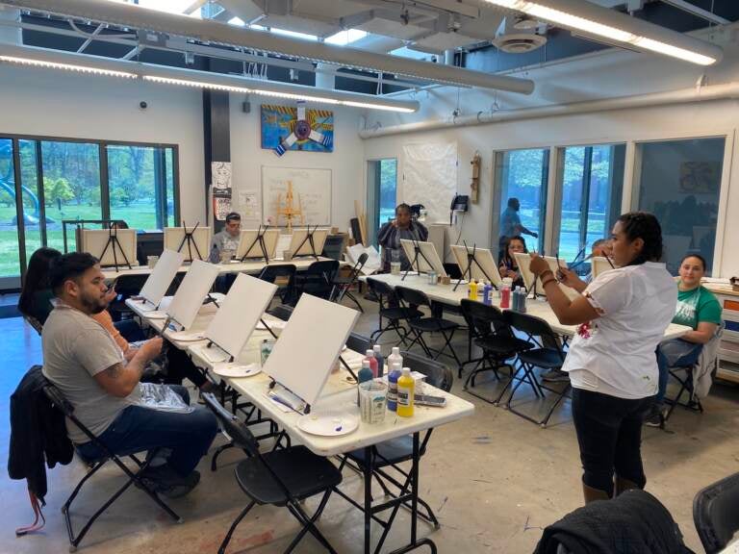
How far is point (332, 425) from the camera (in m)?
2.209
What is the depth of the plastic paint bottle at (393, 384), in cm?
234.8
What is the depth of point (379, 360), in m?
2.691
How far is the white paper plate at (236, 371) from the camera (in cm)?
286.7
